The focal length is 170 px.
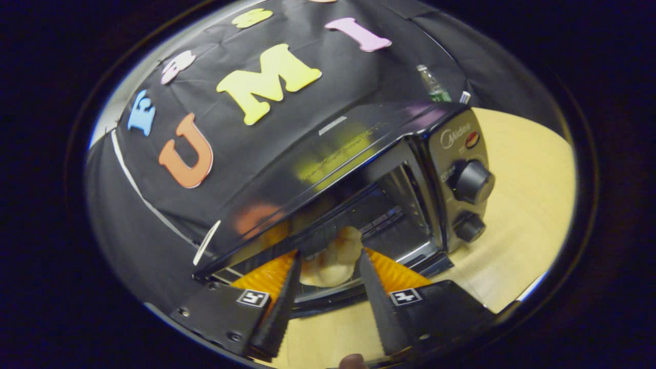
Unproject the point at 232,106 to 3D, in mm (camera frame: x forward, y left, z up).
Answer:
(484, 373, 363)

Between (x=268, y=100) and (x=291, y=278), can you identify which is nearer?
(x=291, y=278)

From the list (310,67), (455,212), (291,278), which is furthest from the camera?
(310,67)

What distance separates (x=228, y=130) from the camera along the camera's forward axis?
513 mm

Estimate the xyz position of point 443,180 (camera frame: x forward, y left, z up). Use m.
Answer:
(0.095, -0.080, 0.006)

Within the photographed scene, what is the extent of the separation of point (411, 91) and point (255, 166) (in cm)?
71.1

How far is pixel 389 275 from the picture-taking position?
85 millimetres

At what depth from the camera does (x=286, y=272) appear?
96mm

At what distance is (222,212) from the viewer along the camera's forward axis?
56.6 cm

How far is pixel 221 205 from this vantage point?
56.3 cm

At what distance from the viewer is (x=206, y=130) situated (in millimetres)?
487

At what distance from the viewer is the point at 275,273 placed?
93 millimetres

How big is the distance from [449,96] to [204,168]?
0.912 m

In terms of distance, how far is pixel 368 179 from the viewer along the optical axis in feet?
0.318

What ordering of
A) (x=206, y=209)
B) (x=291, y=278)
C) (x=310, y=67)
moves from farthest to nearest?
(x=206, y=209) > (x=310, y=67) > (x=291, y=278)

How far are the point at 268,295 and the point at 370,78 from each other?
696 millimetres

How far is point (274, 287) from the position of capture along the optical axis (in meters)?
0.075

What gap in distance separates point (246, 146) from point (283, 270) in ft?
1.911

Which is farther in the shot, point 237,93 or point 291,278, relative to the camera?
point 237,93

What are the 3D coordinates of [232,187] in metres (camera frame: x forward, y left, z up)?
(0.573, 0.381, 0.005)

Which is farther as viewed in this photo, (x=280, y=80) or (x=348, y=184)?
(x=280, y=80)

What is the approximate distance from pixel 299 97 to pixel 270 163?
304 millimetres

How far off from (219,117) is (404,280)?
73.7 cm
